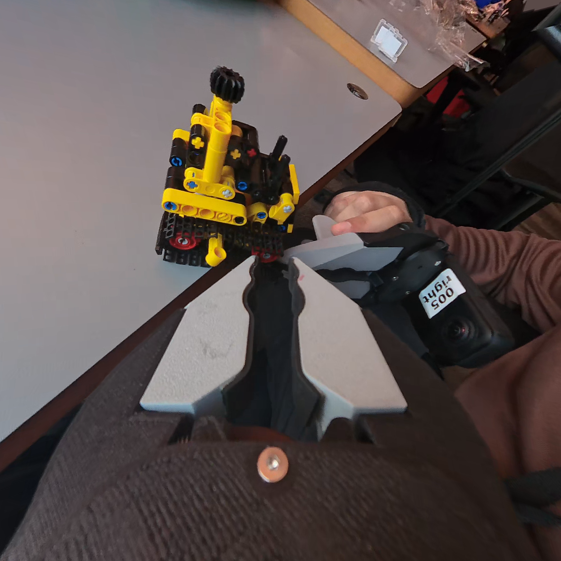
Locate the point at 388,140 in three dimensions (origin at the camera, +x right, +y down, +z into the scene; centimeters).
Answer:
(40.7, -53.0, 99.7)

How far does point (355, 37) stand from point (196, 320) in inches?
20.39

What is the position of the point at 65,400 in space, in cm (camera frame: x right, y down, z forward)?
(-8.9, 5.0, 10.5)

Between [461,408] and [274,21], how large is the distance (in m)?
0.513

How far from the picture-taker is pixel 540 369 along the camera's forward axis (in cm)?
21.9

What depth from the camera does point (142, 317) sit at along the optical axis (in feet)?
0.406

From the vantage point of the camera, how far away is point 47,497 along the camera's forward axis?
0.047 metres

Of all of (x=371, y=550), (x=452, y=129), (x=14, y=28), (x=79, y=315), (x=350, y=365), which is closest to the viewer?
(x=371, y=550)

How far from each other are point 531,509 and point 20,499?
270 millimetres

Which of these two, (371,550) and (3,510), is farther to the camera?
(3,510)

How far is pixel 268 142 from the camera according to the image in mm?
233

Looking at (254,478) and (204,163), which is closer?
(254,478)

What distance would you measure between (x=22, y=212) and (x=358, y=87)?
42.5 cm

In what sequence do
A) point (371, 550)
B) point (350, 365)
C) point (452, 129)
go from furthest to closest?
1. point (452, 129)
2. point (350, 365)
3. point (371, 550)

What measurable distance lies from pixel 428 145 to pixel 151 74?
98.7 cm

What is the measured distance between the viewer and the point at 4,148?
13.7 centimetres

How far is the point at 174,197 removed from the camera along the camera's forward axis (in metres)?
0.116

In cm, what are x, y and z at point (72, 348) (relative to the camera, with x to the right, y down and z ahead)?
(-8.8, 2.9, 10.7)

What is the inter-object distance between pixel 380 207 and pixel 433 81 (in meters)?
0.438

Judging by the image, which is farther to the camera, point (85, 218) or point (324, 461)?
point (85, 218)

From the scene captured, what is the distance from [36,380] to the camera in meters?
0.098

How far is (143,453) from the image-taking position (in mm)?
54

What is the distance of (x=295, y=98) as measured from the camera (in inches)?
11.53
